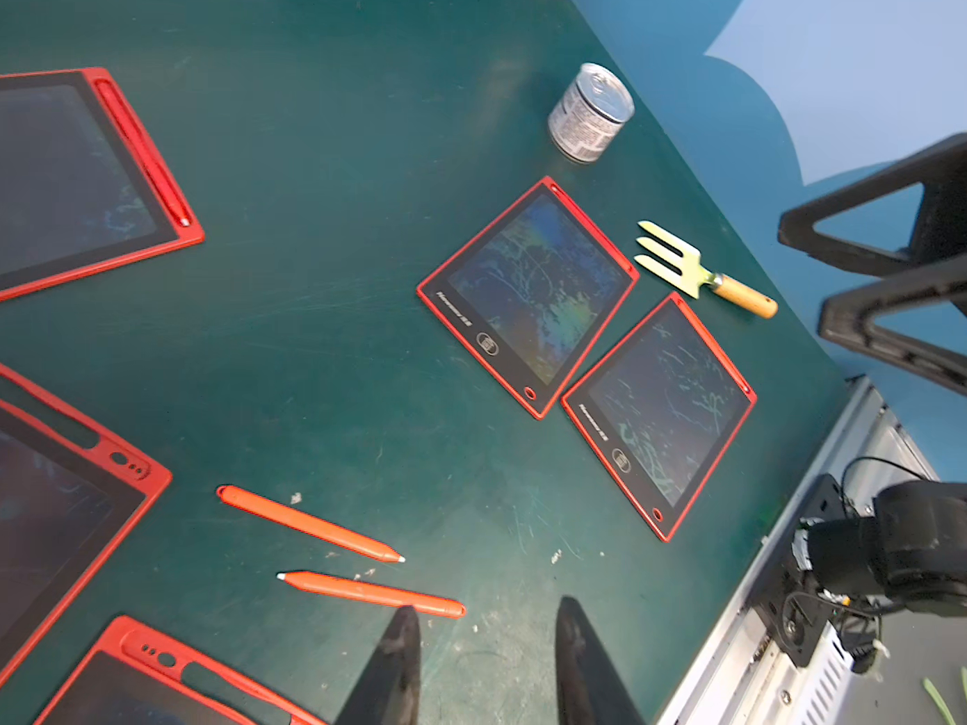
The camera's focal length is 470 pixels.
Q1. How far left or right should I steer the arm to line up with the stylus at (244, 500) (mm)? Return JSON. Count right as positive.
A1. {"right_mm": -140}

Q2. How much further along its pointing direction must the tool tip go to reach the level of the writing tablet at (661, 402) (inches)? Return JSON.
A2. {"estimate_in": 12.3}

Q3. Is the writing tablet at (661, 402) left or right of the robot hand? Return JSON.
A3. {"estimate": "right"}

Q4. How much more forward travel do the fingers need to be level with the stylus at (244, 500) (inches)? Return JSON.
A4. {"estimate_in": 5.5}

